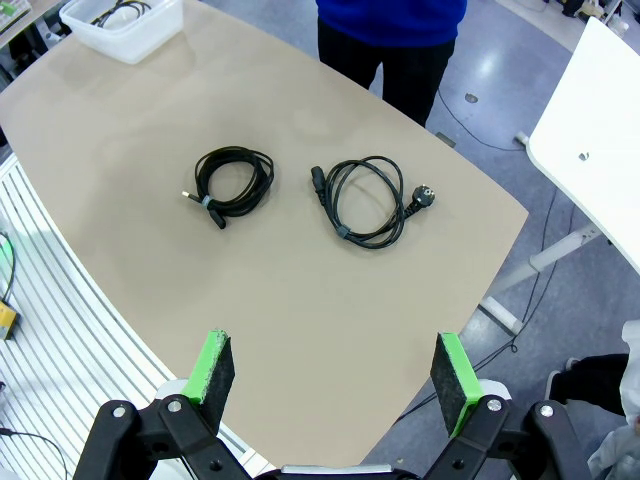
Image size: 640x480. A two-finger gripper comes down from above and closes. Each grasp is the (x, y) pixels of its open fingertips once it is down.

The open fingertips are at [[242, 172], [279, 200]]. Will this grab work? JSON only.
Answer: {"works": true}

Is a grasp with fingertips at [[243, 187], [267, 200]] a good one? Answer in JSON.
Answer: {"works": true}

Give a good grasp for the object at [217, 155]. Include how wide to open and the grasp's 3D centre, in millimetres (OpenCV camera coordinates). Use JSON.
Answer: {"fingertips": [[245, 175], [277, 165]], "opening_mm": 55, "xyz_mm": [-98, -127, 582]}

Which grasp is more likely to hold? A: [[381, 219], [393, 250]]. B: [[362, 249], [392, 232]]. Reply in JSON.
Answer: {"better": "A", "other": "too_narrow"}

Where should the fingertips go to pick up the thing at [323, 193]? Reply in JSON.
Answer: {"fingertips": [[383, 202], [399, 186]]}

